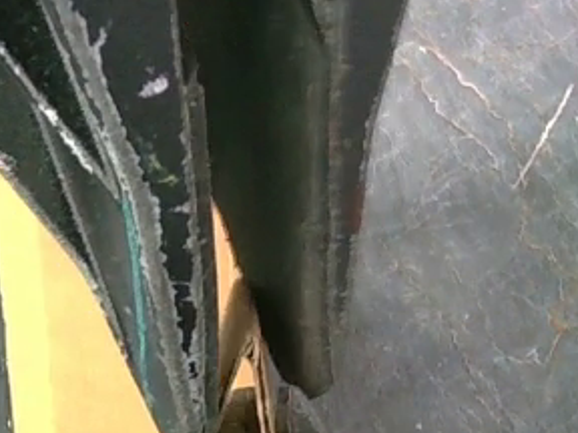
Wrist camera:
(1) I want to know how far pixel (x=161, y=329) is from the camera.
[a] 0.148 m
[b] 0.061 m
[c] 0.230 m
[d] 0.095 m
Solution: d
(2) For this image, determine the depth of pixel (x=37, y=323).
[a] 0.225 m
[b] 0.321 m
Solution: a
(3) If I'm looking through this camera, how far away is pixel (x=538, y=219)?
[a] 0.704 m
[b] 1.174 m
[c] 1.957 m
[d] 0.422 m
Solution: d
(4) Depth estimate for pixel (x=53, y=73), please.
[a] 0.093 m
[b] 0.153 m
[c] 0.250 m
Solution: a
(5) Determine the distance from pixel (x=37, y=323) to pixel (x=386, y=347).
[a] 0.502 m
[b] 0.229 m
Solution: b
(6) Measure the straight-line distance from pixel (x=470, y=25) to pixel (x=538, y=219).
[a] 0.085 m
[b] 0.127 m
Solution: b
